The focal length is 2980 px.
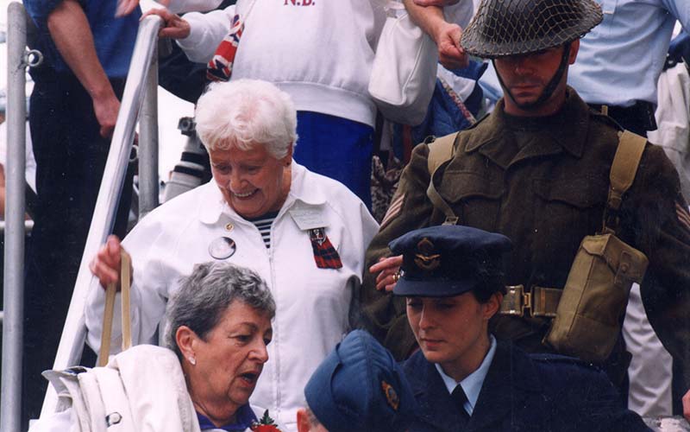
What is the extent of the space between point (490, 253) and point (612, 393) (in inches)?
22.7

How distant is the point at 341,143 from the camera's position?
1184 cm

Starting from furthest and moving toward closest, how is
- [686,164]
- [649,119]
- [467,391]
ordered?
[686,164] > [649,119] > [467,391]

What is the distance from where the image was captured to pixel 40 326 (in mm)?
12187

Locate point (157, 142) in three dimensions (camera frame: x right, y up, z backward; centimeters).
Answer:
(-78, 30, -1245)

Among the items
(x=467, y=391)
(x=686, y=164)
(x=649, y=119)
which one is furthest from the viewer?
(x=686, y=164)

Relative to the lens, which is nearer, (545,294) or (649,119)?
(545,294)

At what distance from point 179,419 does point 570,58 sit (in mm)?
2261

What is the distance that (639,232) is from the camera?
9.40 m

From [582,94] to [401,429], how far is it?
438cm

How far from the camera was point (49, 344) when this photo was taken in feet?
40.3

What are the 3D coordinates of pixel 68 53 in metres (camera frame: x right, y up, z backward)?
(-1.13, 0.67, -12.20)

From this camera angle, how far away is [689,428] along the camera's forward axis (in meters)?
9.91

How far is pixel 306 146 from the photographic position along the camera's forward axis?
39.0 ft

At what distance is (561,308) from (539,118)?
2.64 feet

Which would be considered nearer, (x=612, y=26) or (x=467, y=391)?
(x=467, y=391)

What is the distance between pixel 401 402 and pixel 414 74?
14.8 feet

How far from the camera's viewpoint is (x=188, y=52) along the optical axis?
12.5 m

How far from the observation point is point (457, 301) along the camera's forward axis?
29.2ft

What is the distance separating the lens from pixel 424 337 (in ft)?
28.9

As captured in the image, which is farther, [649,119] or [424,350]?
[649,119]

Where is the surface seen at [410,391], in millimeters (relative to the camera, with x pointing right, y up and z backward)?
(170, -454, -7691)

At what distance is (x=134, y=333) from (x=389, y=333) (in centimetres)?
90
